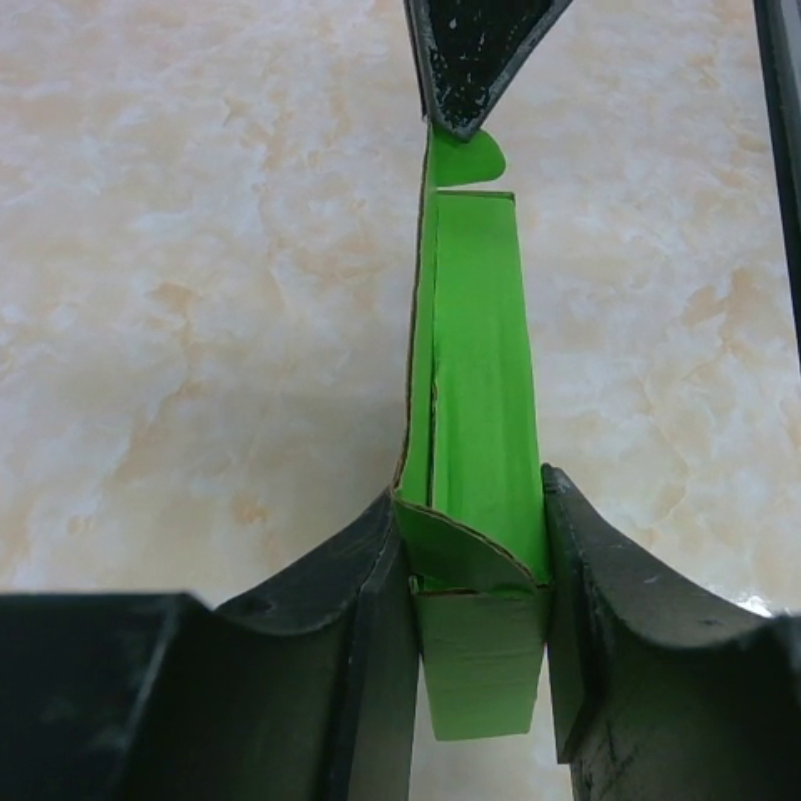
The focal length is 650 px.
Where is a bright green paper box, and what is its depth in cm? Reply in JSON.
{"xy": [468, 499], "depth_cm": 11.6}
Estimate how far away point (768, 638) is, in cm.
3.3
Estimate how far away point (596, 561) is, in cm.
9.1
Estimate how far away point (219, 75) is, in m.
0.381
